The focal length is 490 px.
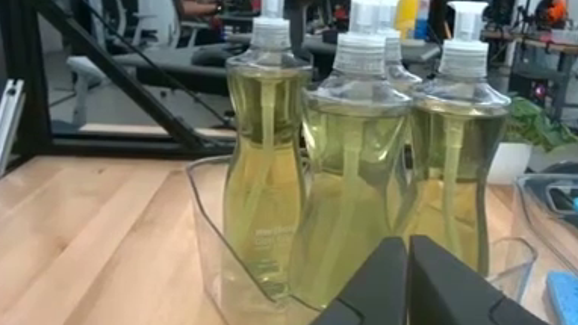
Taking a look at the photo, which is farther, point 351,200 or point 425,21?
point 425,21

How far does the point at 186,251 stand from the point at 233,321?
0.411ft

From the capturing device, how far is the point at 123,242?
0.516 meters

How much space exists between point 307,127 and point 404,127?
0.172 ft

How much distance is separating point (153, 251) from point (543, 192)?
51.9cm

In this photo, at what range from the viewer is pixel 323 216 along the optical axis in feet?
0.930

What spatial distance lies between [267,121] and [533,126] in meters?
0.446

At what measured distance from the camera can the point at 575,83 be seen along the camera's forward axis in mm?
4793

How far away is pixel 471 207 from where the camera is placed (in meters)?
0.290

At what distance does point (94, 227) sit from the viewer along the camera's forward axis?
54.8 centimetres

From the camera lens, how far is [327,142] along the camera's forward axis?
0.259 meters

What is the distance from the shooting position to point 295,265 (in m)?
0.307

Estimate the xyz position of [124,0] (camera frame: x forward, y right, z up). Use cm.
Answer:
(580.5, -178.9, 179.8)

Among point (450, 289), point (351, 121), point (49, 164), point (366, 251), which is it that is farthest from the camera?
point (49, 164)

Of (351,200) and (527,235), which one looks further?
(527,235)

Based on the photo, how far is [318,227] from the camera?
0.287 meters

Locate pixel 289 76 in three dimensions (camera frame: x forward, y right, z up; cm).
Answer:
(34.8, 0.2, 6.0)

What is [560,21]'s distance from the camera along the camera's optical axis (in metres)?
4.826

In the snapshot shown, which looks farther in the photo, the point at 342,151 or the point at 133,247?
the point at 133,247

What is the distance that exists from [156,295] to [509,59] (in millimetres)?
5447

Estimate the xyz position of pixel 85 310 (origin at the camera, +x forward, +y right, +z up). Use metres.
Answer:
(0.410, -0.158, -0.117)

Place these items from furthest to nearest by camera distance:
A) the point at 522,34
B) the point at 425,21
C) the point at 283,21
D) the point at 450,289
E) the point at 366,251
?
the point at 522,34, the point at 425,21, the point at 283,21, the point at 366,251, the point at 450,289

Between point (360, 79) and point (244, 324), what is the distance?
0.230 m
